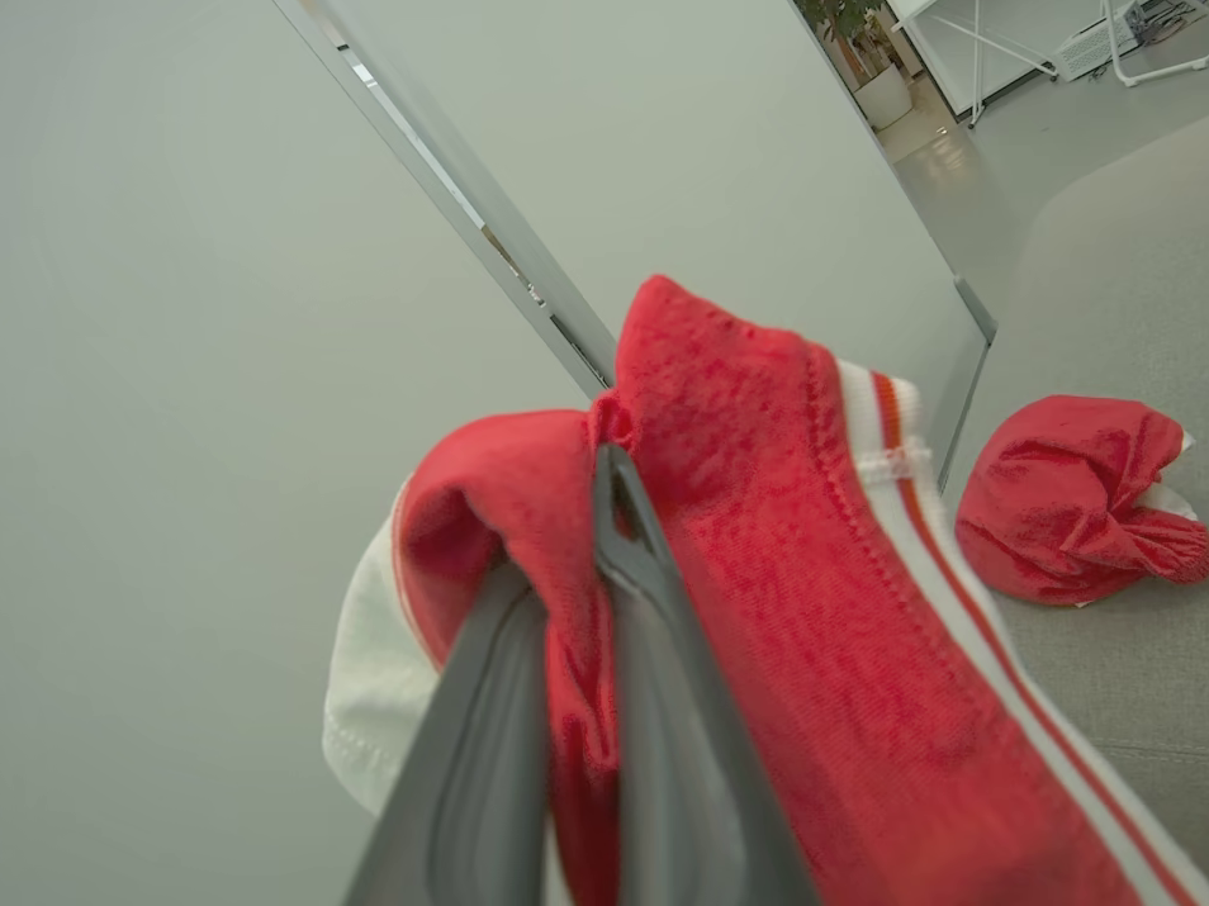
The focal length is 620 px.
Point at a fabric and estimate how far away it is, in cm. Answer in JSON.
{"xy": [1061, 540], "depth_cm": 41.8}
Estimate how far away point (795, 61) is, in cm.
114.7
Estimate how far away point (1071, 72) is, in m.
2.918
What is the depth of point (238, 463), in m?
0.484
